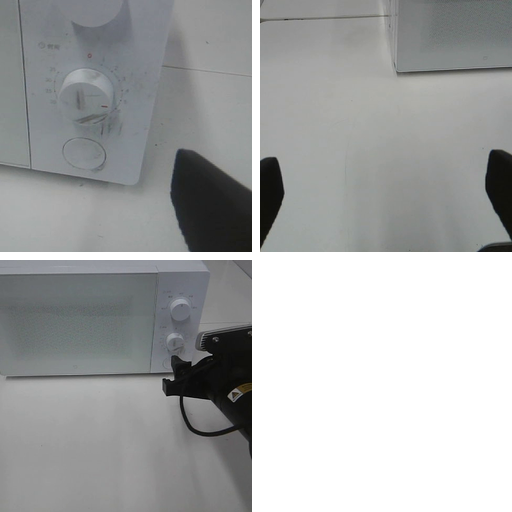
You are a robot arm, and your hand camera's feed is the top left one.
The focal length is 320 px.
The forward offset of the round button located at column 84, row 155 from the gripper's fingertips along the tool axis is 12.3 cm.
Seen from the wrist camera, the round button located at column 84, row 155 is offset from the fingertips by 0.4 cm to the right.
